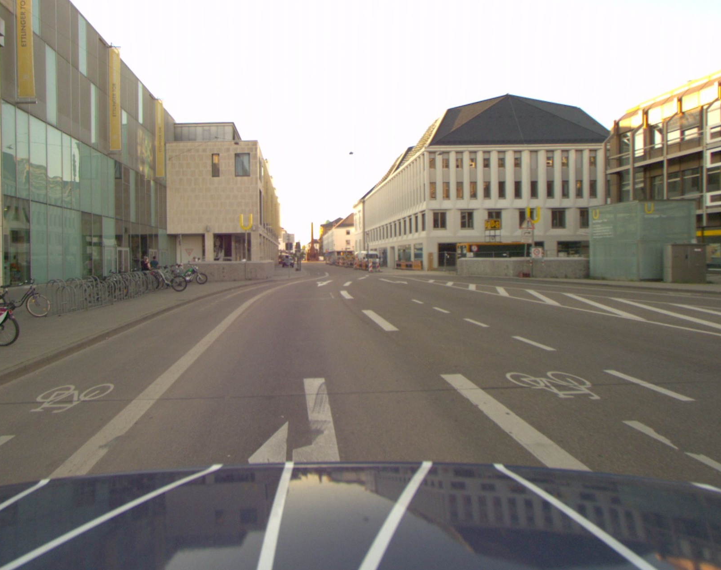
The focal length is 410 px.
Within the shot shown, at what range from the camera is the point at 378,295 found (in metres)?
15.7

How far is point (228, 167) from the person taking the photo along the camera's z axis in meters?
40.9

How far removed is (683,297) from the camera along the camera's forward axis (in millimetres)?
16415

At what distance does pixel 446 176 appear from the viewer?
45208 mm

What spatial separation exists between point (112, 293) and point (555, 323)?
12.6 metres

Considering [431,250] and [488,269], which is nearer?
[488,269]

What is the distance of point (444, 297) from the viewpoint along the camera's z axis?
14.9 m

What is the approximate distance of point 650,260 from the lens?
23.2 meters

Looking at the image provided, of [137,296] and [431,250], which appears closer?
[137,296]

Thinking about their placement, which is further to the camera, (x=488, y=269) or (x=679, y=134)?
(x=679, y=134)

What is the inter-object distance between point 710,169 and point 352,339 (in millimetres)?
35110

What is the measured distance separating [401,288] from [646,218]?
13364 millimetres

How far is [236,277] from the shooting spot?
25256mm

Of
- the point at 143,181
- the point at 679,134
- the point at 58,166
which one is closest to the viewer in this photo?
the point at 58,166

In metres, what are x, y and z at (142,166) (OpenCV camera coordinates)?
(-19.63, -10.61, 33.18)

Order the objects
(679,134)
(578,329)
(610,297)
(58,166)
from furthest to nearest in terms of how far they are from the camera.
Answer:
(679,134)
(58,166)
(610,297)
(578,329)

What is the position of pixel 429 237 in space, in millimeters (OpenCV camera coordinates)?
(6859, -5204, 45158)

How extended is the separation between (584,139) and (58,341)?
2057 inches

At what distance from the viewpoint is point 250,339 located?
7.94 m

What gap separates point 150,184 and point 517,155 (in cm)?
3945

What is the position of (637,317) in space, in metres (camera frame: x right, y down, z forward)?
(6.04, 0.69, 10.50)

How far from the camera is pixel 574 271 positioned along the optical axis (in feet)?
87.8

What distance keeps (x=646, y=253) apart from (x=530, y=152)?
26.5 meters
